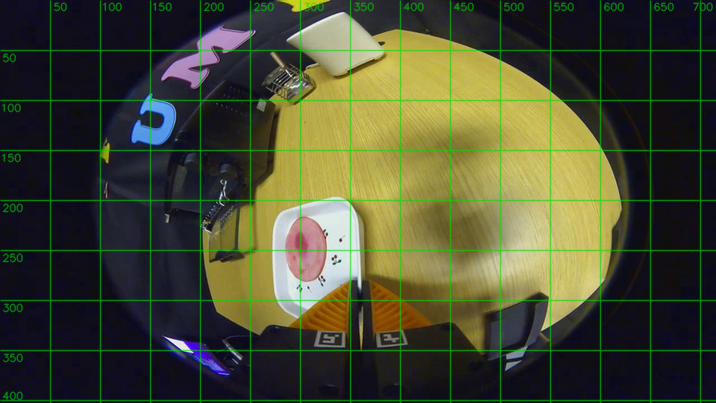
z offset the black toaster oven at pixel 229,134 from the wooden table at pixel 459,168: 6.7 centimetres
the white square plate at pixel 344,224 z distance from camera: 18.8 centimetres
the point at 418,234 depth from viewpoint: 15.7 centimetres
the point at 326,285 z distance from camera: 18.1 centimetres
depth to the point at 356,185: 20.0 centimetres
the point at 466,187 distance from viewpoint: 14.3 centimetres
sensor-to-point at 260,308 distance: 25.9 centimetres
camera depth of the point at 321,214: 20.4 centimetres
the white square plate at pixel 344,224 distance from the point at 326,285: 8.0 centimetres
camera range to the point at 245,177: 26.6 centimetres
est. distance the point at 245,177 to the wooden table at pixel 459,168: 31.5 centimetres
